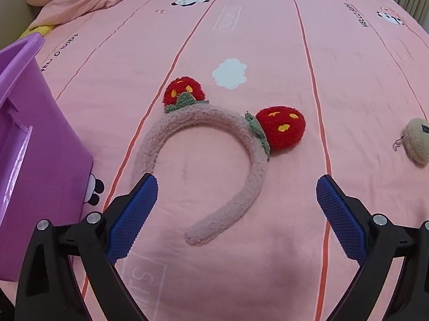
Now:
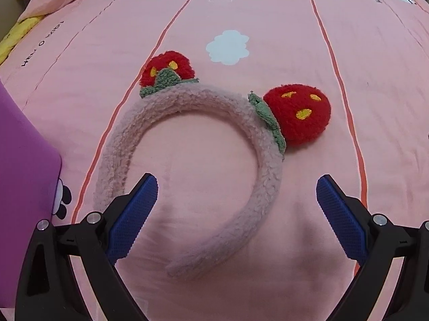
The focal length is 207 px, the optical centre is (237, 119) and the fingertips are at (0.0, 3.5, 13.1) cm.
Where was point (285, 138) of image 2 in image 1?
[269, 144]
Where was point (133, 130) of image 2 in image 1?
[160, 137]
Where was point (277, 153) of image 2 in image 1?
[263, 154]
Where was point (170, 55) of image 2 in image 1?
[186, 80]
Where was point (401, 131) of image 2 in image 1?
[367, 140]
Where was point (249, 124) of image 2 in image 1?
[245, 134]
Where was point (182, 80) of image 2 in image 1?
[197, 101]
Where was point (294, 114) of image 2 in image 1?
[276, 127]
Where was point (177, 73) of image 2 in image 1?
[193, 96]
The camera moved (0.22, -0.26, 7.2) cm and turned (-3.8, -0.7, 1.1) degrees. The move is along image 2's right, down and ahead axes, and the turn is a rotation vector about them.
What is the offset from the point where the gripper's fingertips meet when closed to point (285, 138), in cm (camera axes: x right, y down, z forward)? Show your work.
Match in image 1: (269, 144)
Lens distortion: small
With the camera's turn undone = (269, 144) rotated by (3.8, 0.7, -1.1) degrees = (272, 130)
Shift in x = 272 − 285 = -13 px
Pixels from centre = 272 − 237 = 35 px
Depth = (focal length × move right − pixels from centre × move ahead) / shift = (207 × 0.22 − 35 × 7.2) / (-13) = (45.54 − 252) / (-13) = -206.46 / (-13) = 15.9 cm
Right of the camera = (x − centre x) × depth / focal length = (285 − 237) × 15.9 / 207 = 3.7 cm
Down from the camera = (y − centre y) × depth / focal length = (138 − 119) × 15.9 / 207 = 1.5 cm
Offset = (right, down, depth) − fingertips = (3.7, 1.5, 15.9) − (0.0, 3.5, 13.1) = (3.7, -2.0, 2.8) cm
Would closing now pinch that exact spot? no
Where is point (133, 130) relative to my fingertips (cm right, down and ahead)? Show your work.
Match in image 1: (160, 137)
Lens distortion: too large to triangulate
Estimated depth ≈ 16.9 cm
Right of the camera ≈ -9.3 cm
Down from the camera ≈ 1.0 cm
Offset = (right, down, depth) − fingertips = (-9.3, 1.0, 16.9) − (0.0, 3.5, 13.1) = (-9.3, -2.5, 3.8) cm
Would closing now pinch that exact spot? no
